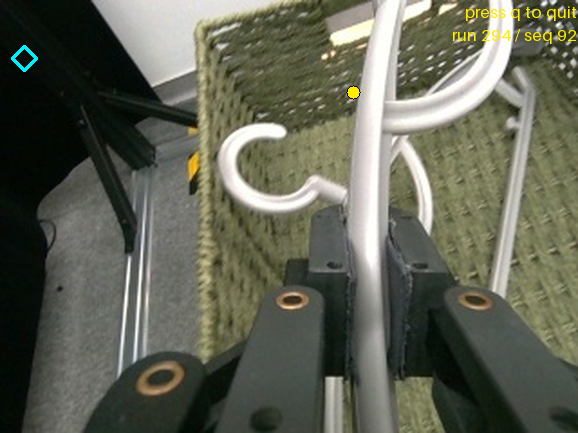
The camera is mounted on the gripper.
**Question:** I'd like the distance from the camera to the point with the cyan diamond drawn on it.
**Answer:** 0.987 metres

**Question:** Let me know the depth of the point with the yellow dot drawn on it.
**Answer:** 0.333 metres

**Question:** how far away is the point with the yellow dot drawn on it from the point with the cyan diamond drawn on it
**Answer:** 0.985 metres

